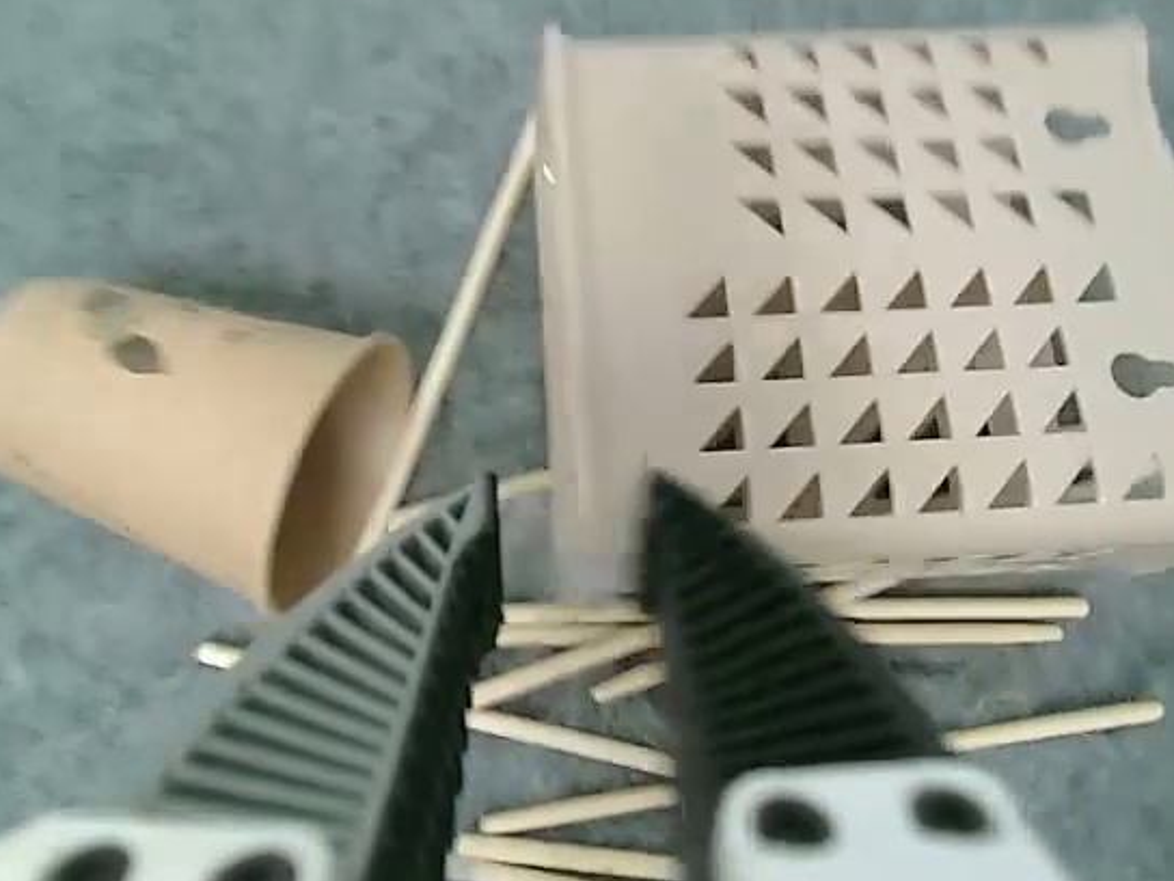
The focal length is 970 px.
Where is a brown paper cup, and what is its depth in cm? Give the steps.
Pixel: (216, 435)
Endpoints: (117, 530), (226, 312)
Size in pixels = √((226 - 117)² + (530 - 312)²) = 244 px
Real size ≈ 5.6 cm
Depth = focal length × real size / size in pixels = 970 × 5.6 / 244 = 22.3 cm
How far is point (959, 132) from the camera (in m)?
0.171
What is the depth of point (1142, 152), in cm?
17.4
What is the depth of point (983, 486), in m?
0.149
